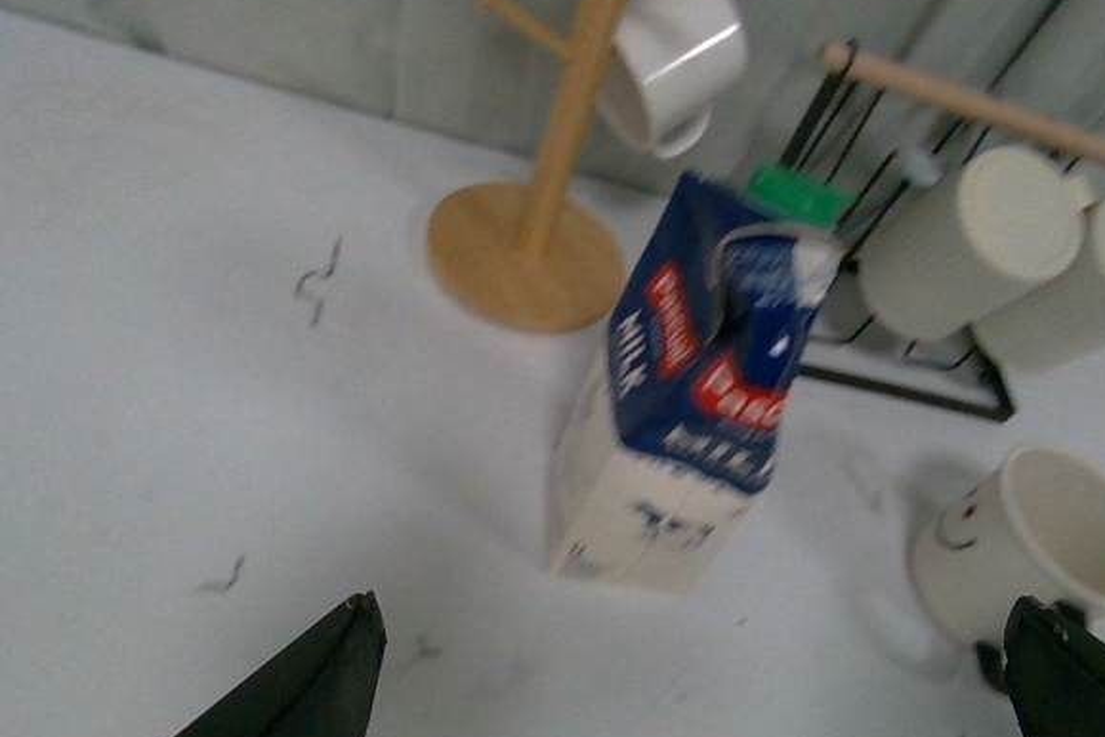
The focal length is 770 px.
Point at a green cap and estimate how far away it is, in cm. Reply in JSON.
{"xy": [798, 199], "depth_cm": 24.2}
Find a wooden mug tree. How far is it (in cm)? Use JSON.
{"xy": [527, 258], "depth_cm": 46.0}
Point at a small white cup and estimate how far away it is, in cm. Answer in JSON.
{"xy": [1096, 558], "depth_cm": 40.1}
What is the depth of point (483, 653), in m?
0.332
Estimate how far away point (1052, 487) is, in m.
0.413
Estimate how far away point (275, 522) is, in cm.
33.7
